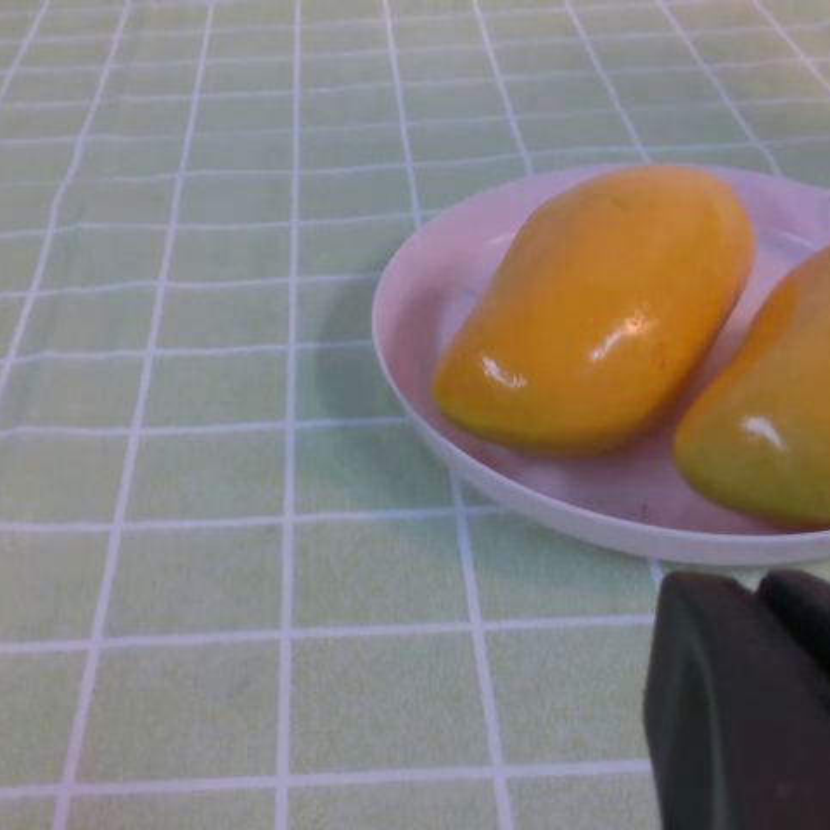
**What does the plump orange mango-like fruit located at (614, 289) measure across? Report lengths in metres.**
0.063

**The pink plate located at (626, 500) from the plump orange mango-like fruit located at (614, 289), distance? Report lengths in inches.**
2.3

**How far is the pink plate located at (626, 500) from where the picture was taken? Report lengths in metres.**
0.291

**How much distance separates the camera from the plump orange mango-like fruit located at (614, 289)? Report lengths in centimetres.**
27.9

